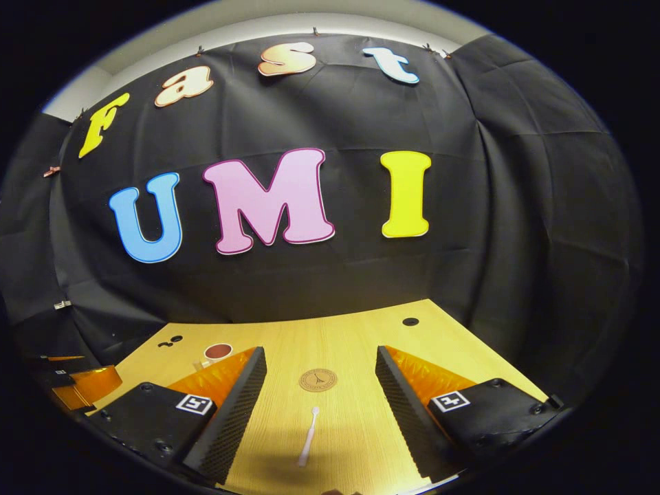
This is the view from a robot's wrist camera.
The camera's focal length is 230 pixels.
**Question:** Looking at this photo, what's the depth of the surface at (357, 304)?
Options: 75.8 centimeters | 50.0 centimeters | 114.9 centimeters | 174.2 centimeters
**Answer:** 75.8 centimeters

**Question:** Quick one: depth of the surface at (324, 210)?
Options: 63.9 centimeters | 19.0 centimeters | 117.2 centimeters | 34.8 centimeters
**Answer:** 63.9 centimeters

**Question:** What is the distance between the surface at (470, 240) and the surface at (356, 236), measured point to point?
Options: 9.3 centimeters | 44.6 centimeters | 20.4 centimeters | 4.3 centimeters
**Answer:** 44.6 centimeters

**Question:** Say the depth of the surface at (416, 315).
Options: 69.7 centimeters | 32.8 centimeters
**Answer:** 69.7 centimeters

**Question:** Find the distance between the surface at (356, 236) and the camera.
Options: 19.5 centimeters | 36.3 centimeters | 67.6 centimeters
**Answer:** 67.6 centimeters

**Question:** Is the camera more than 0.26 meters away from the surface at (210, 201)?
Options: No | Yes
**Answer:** Yes

